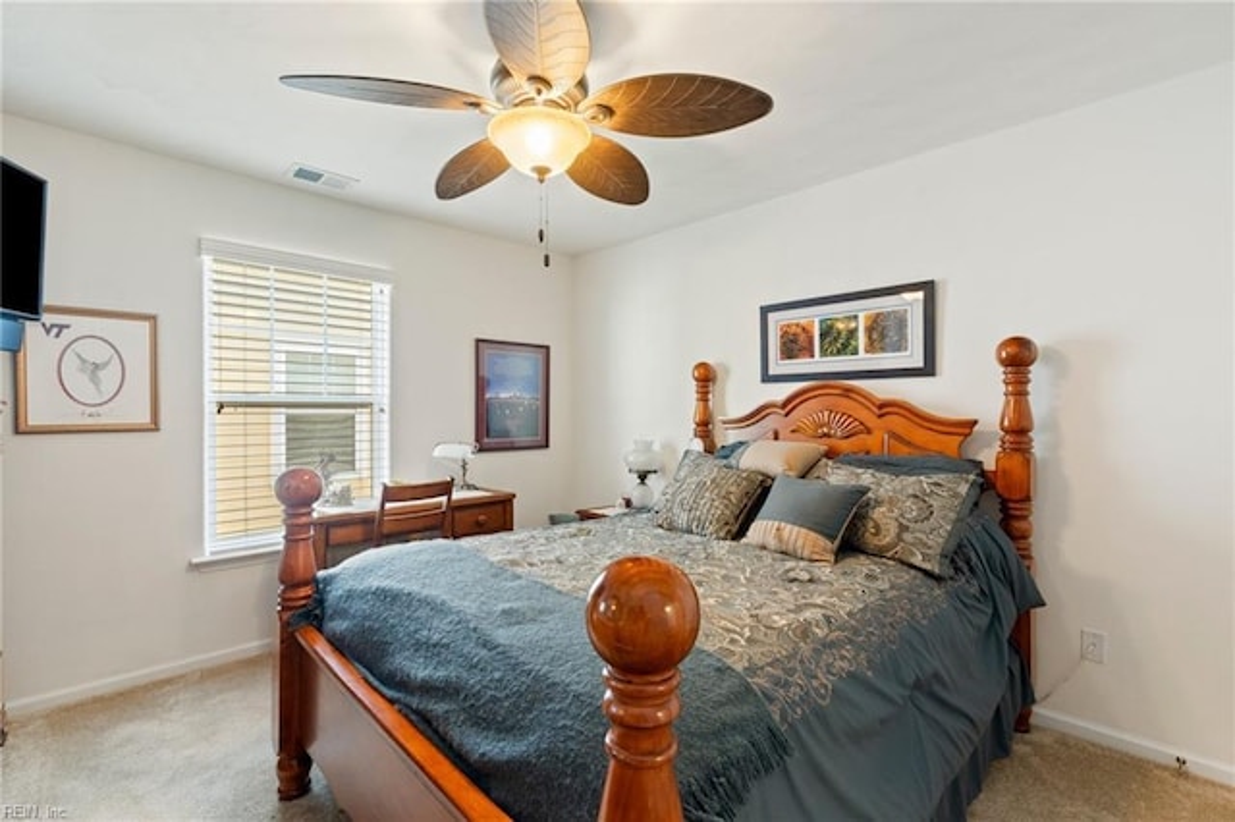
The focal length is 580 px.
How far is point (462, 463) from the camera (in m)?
3.581
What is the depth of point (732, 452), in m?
3.035
